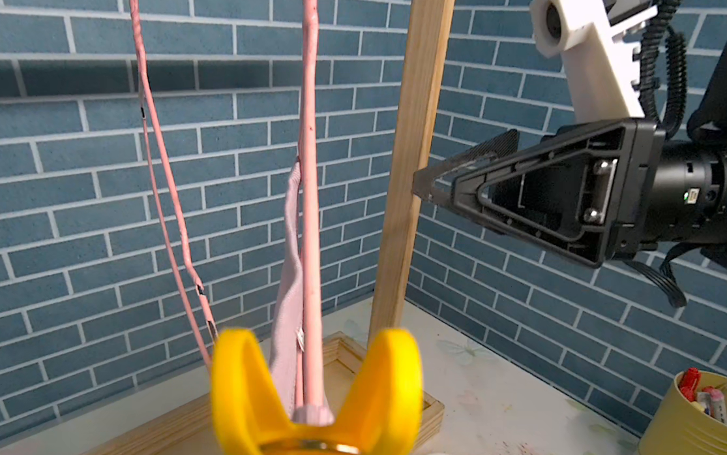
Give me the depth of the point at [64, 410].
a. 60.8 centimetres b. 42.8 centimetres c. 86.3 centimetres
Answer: a. 60.8 centimetres
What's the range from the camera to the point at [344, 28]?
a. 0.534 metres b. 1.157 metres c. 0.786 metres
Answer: c. 0.786 metres
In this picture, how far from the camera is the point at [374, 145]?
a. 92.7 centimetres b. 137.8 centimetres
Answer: a. 92.7 centimetres
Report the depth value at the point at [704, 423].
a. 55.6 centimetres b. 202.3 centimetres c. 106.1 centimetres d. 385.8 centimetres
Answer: a. 55.6 centimetres
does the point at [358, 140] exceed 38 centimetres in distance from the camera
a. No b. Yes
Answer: b. Yes
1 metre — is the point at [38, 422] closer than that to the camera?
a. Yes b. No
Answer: a. Yes
